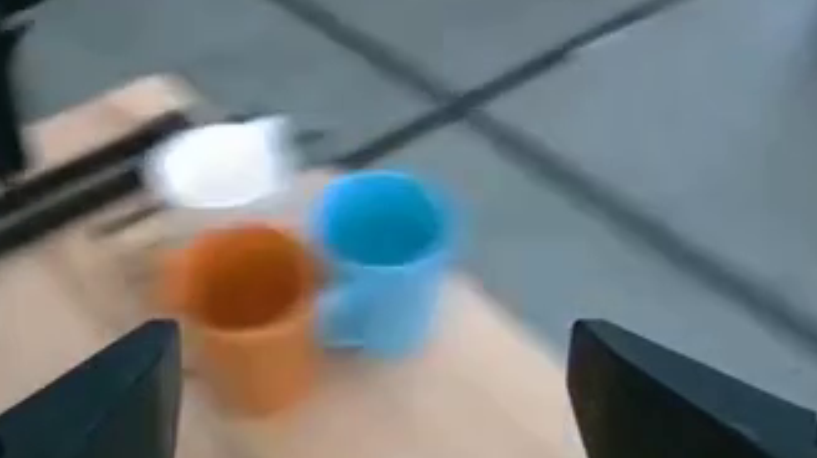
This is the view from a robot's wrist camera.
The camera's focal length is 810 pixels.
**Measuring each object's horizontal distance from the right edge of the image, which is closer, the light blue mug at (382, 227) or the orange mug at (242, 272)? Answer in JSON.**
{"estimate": "the light blue mug"}

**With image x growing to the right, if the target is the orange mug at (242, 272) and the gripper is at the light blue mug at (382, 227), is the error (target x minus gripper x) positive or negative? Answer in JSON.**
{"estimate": "negative"}

